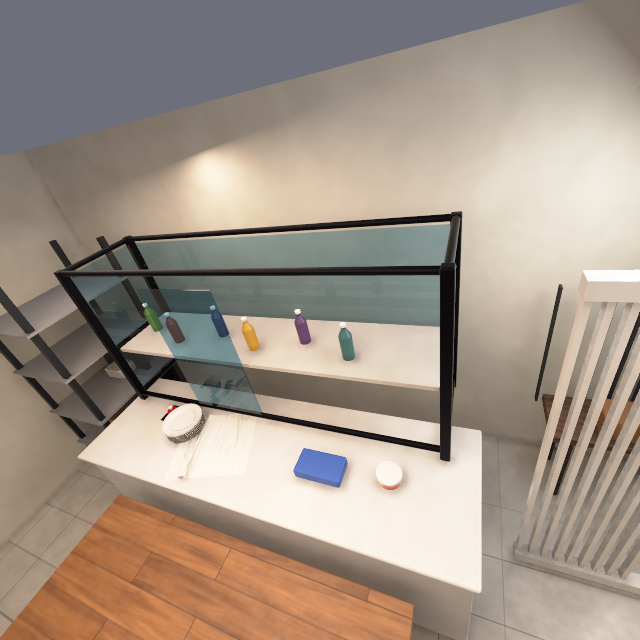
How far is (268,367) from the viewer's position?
6.162 ft

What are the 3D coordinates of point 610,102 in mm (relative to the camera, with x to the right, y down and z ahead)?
(1190, -891, 1385)

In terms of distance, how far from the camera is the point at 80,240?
3.181m

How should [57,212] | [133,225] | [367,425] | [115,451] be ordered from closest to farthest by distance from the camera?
[367,425] → [115,451] → [133,225] → [57,212]

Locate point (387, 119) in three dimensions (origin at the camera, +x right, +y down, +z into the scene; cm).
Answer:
(34.0, -100.9, 170.1)

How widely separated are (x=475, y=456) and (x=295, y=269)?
1311 mm

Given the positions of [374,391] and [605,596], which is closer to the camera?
[605,596]

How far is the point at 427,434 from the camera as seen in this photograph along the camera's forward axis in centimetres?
187.6

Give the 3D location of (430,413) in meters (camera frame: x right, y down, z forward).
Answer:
(0.918, 0.777, 2.810)

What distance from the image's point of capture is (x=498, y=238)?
1838mm

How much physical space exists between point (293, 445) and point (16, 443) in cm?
251.0

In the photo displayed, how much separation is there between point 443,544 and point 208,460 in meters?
1.330

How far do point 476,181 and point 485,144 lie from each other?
170mm

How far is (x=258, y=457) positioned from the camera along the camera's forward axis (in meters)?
1.967

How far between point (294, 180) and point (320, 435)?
154.6cm

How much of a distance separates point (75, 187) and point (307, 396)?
8.750 ft

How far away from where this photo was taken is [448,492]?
5.248 ft

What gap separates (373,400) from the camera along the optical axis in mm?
2970

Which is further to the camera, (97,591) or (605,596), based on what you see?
(605,596)

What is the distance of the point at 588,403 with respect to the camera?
6.954ft

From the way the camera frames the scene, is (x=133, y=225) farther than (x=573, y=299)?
Yes

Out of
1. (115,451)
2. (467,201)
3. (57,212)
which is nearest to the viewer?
(467,201)

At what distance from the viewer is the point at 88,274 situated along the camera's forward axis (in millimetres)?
1896
